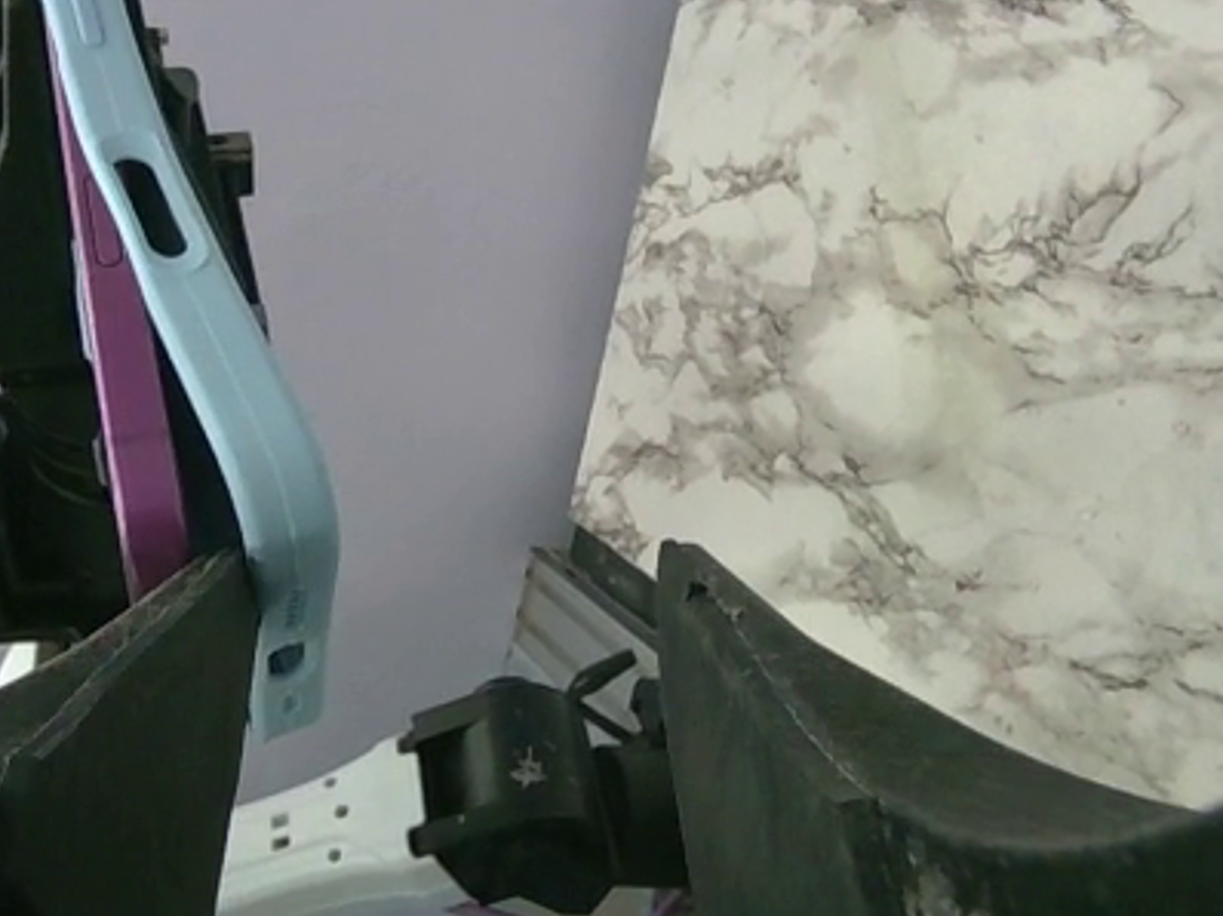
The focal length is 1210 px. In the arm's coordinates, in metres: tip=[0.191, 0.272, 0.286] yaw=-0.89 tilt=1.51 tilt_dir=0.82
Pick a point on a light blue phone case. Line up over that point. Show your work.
Light blue phone case: at (204, 324)
Spot straight below the gripper: (451, 575)
Gap right in the image ≈ 0.004 m
Gap up in the image ≈ 0.027 m
Image right, in the arm's axes = (cos(yaw), sin(yaw)) = (cos(-0.89), sin(-0.89)) = (0.629, -0.777)
Image up, in the arm's axes = (-sin(yaw), cos(yaw)) = (0.777, 0.629)
Move = gap right * image right + gap up * image up = 0.004 * (0.629, -0.777) + 0.027 * (0.777, 0.629) = (0.023, 0.014) m
Goal = tip + move = (0.191, 0.272) + (0.023, 0.014) = (0.214, 0.286) m
Length of the move = sqrt(0.023^2 + 0.014^2) = 0.027 m
Lined up before moving (within 0.02 m)? 0.027 >= 0.02, so no
